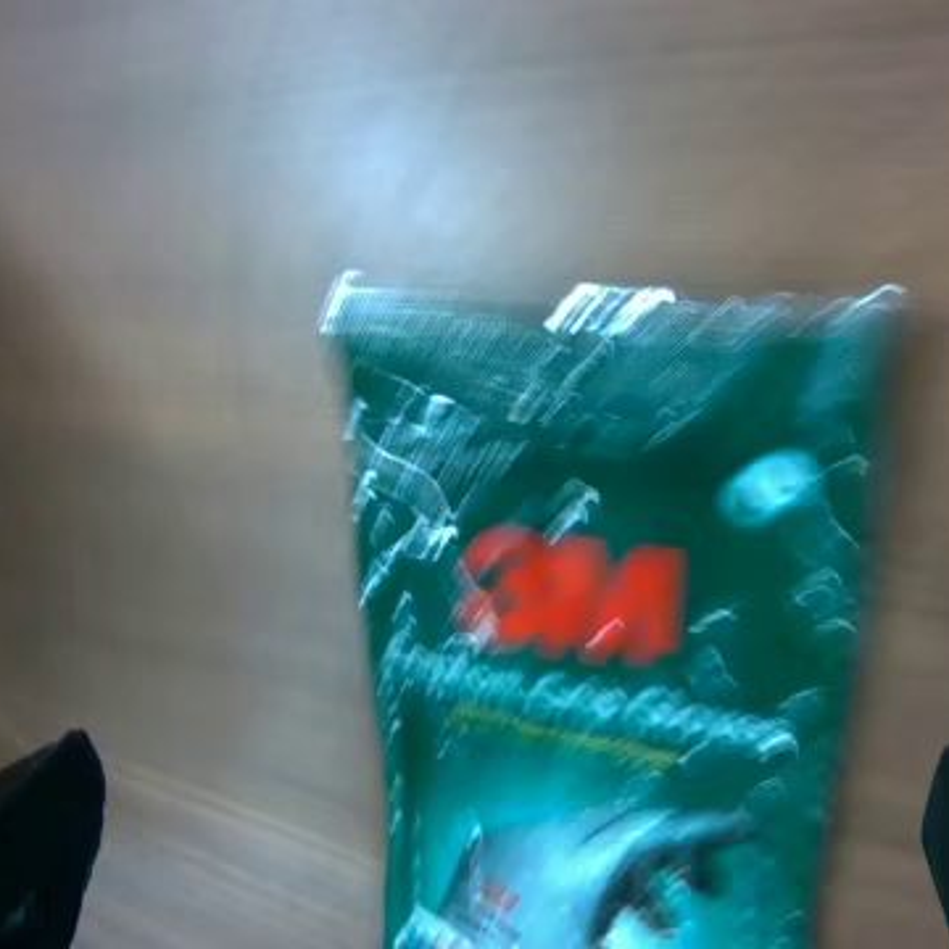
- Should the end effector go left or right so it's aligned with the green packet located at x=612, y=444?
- Right
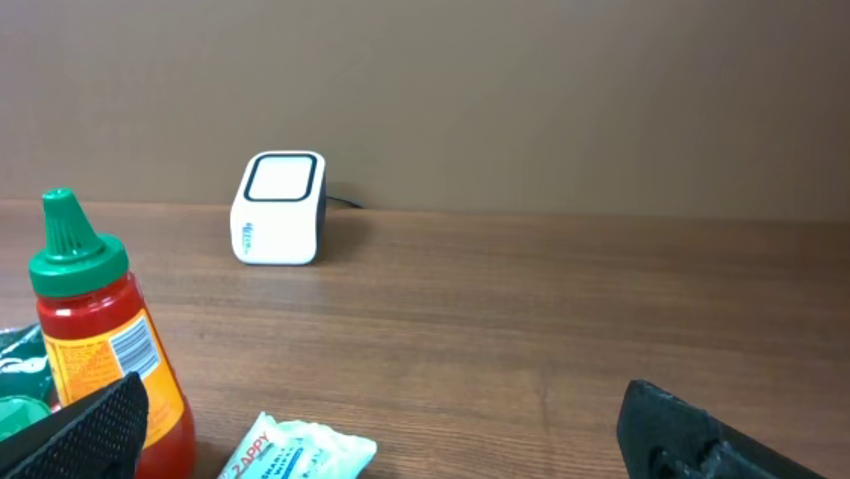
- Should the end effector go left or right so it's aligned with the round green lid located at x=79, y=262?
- Left
